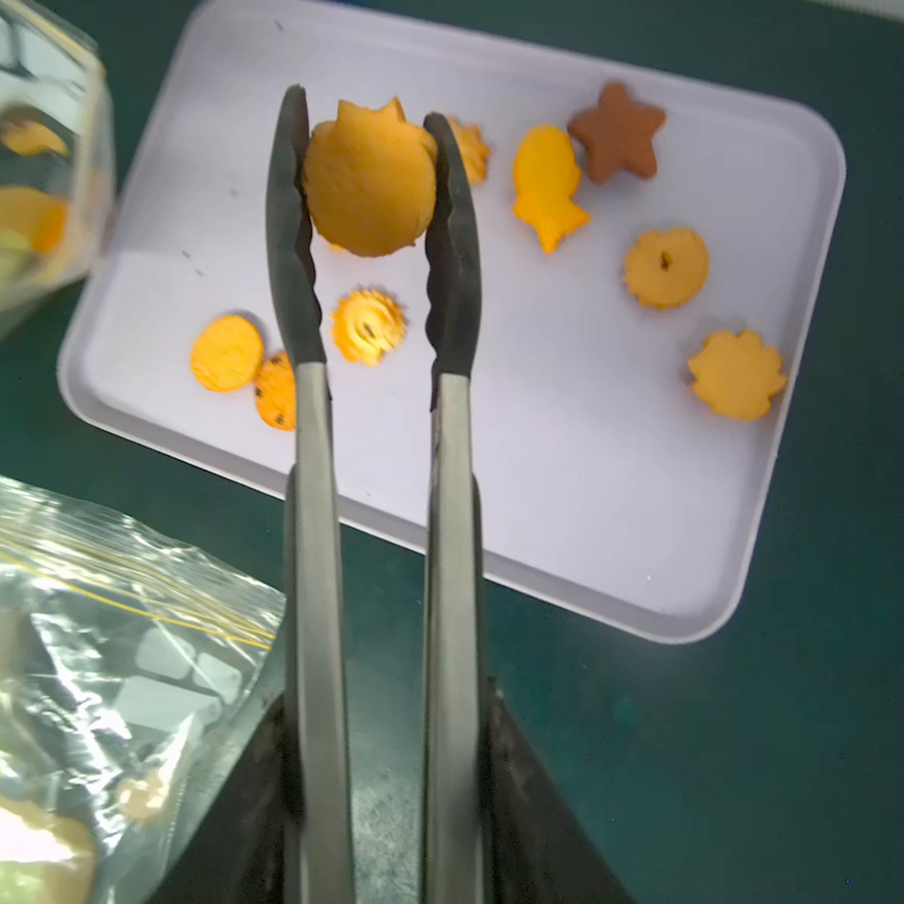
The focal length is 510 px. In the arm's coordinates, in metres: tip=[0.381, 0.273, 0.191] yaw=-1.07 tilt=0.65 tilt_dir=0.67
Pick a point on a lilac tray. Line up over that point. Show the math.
Lilac tray: at (617, 469)
Spot straight below the gripper: (383, 730)
Gap right in the picture ≈ 0.098 m
Gap up in the picture ≈ 0.066 m
Picture right, in the arm's axes = (cos(yaw), sin(yaw)) = (cos(-1.07), sin(-1.07)) = (0.480, -0.877)
Picture up, in the arm's axes = (-sin(yaw), cos(yaw)) = (0.877, 0.480)
Move = gap right × picture right + gap up × picture up = 0.098 × (0.480, -0.877) + 0.066 × (0.877, 0.480) = (0.105, -0.054) m
New position = tip + move = (0.381, 0.273) + (0.105, -0.054) = (0.486, 0.219) m
Distance to move = √(0.105² + (-0.054)²) = 0.118 m
Lined up before the move (within 0.02 m)? 0.118 ≥ 0.02, so no
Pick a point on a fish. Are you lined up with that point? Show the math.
Fish: at (547, 184)
Spot straight below the gripper: (383, 730)
Gap right in the picture ≈ 0.067 m
Gap up in the picture ≈ 0.207 m
Picture right, in the arm's axes = (cos(yaw), sin(yaw)) = (cos(-1.07), sin(-1.07)) = (0.480, -0.877)
Picture up, in the arm's axes = (-sin(yaw), cos(yaw)) = (0.877, 0.480)
Move = gap right × picture right + gap up × picture up = 0.067 × (0.480, -0.877) + 0.207 × (0.877, 0.480) = (0.214, 0.041) m
New position = tip + move = (0.381, 0.273) + (0.214, 0.041) = (0.595, 0.314) m
Distance to move = √(0.214² + 0.041²) = 0.218 m
Lined up (within 0.02 m)? 0.218 ≥ 0.02, so no
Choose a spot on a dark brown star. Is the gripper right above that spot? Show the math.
Dark brown star: at (617, 129)
Spot straight below the gripper: (383, 730)
Gap right in the picture ≈ 0.104 m
Gap up in the picture ≈ 0.234 m
Picture right, in the arm's axes = (cos(yaw), sin(yaw)) = (cos(-1.07), sin(-1.07)) = (0.480, -0.877)
Picture up, in the arm's axes = (-sin(yaw), cos(yaw)) = (0.877, 0.480)
Move = gap right × picture right + gap up × picture up = 0.104 × (0.480, -0.877) + 0.234 × (0.877, 0.480) = (0.255, 0.021) m
New position = tip + move = (0.381, 0.273) + (0.255, 0.021) = (0.636, 0.294) m
Distance to move = √(0.255² + 0.021²) = 0.256 m
Lined up (within 0.02 m)? 0.256 ≥ 0.02, so no
